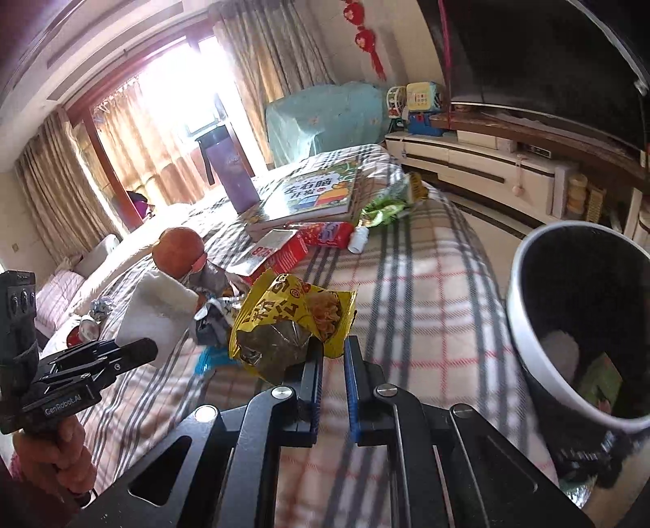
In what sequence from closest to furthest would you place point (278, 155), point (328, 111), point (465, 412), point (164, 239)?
1. point (465, 412)
2. point (164, 239)
3. point (328, 111)
4. point (278, 155)

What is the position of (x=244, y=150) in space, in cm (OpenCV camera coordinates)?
(-87.0, -131.0, 220.1)

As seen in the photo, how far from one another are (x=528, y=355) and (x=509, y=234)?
1036mm

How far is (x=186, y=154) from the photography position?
2.92 m

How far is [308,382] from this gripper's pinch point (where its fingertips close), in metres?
0.04

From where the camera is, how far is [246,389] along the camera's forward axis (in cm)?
17.3

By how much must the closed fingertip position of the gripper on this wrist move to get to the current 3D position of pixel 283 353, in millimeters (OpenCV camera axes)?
(-23, -2, -16)

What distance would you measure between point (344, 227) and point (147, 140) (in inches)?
156.23

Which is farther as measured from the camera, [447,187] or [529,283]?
[447,187]

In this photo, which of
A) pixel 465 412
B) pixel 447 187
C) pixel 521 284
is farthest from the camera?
pixel 447 187

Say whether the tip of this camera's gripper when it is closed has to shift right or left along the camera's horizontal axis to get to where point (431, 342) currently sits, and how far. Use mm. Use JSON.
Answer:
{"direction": "right", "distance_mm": 69}

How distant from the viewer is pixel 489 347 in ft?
0.43

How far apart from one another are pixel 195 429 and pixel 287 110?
218.3 cm

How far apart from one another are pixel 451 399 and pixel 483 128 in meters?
1.18

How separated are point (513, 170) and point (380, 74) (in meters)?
1.32

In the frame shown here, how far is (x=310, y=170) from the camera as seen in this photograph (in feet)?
1.70

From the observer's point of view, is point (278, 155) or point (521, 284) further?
point (278, 155)

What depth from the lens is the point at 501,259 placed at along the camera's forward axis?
2.658 feet

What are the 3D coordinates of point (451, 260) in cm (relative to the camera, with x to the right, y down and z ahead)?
(10.7, -1.6, 20.2)

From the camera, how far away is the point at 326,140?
1.47 meters

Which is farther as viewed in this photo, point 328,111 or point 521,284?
point 328,111

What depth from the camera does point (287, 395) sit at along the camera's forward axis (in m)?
0.07

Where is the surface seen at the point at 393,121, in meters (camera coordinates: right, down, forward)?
(0.438, -1.093, 1.448)

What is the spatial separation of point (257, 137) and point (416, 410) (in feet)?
8.30

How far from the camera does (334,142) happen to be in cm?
148.7

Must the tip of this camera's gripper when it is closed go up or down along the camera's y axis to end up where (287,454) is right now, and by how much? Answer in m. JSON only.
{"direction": "down", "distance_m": 0.076}

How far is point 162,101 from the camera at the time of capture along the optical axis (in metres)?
2.23
